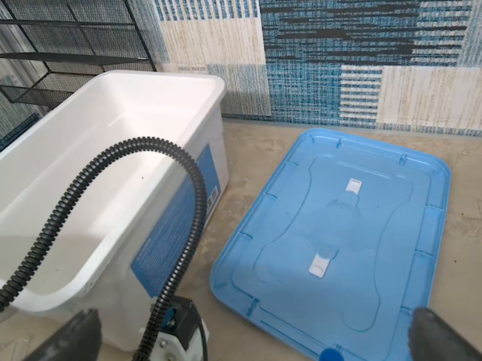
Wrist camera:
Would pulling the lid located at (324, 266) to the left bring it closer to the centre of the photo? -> yes
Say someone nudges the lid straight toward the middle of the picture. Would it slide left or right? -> left
